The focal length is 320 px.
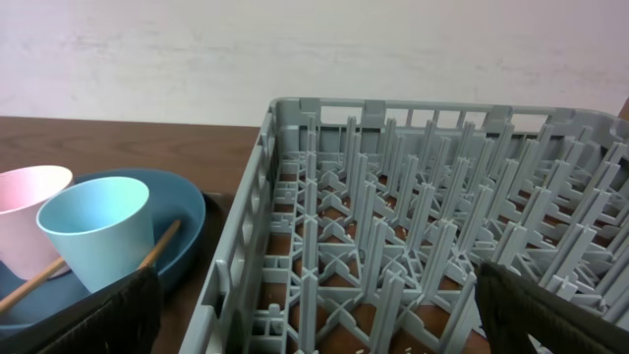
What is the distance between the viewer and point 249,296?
24.2 cm

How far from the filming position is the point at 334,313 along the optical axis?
0.251 metres

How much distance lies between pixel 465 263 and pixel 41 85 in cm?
75.7

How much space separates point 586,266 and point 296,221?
294 millimetres

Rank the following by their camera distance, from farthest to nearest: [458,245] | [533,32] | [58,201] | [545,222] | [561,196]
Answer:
[533,32], [561,196], [545,222], [458,245], [58,201]

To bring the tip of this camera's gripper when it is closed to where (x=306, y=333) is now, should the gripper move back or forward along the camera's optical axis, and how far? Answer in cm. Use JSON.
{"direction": "forward", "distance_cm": 12.2}

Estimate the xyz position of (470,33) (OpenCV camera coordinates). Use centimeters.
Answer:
(26.3, -23.5, 52.5)

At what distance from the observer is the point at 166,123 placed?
2.033 feet

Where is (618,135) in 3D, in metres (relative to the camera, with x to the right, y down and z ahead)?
(0.414, -0.054, 0.427)

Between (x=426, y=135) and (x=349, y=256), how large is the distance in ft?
0.709

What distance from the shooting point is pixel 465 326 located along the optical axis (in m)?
0.220

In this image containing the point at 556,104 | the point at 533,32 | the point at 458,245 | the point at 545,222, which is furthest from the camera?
the point at 556,104

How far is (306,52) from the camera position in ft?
1.803

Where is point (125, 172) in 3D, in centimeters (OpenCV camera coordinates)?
(-21.8, -0.4, 37.1)

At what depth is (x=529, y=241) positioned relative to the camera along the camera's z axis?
34.1 cm

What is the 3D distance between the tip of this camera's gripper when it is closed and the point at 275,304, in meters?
0.180

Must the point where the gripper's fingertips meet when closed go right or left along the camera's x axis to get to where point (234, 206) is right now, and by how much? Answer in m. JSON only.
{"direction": "left", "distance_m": 0.057}

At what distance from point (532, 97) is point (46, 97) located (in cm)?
90.7

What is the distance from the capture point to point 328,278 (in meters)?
0.296

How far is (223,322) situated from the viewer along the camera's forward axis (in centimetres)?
18.4

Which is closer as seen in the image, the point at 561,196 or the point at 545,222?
the point at 545,222

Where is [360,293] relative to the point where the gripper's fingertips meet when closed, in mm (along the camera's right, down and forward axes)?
(42, 67, 180)

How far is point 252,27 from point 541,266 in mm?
519

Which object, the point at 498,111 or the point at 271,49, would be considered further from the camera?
the point at 271,49

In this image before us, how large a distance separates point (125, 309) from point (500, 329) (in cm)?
9.4

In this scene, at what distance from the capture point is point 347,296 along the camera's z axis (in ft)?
0.898
